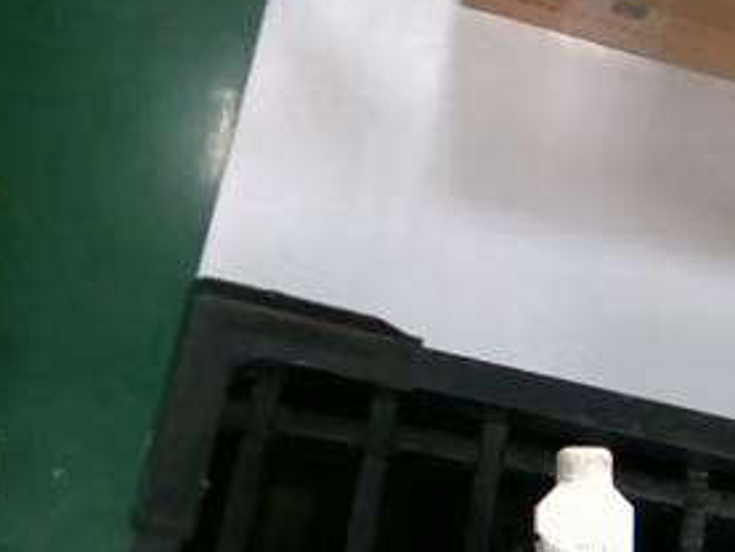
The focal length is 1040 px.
In this image, the depth of pixel (699, 362) is roughly 52.1 centimeters.
The straight-line distance between pixel (110, 197) and pixel (699, 362) is 85.6 centimeters.
The depth of pixel (110, 197) is 123.2 centimeters.
Pixel (17, 208) sits 120.9 centimeters from the camera.
In this image, the depth of pixel (723, 179) is roughly 55.8 centimeters.
The distance from pixel (561, 179) to pixel (17, 208) is 82.4 centimeters.
Subtracting the depth of pixel (181, 378) from that of pixel (624, 287) gives 20.3 centimeters.
